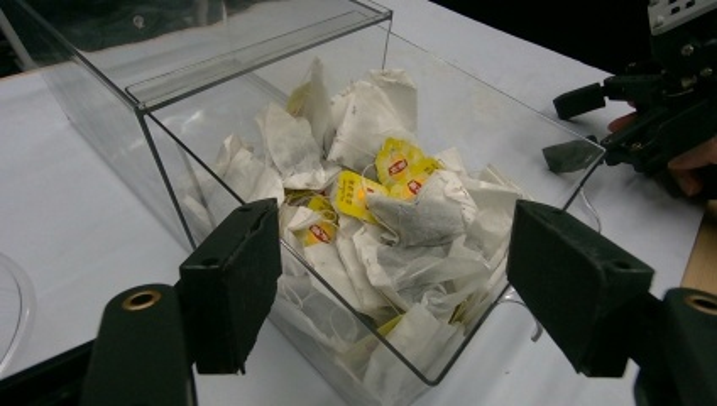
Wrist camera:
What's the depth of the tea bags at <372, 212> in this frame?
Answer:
Approximately 18.4 centimetres
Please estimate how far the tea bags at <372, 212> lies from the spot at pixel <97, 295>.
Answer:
Approximately 15.8 centimetres
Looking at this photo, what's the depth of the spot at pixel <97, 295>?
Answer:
Approximately 19.9 centimetres
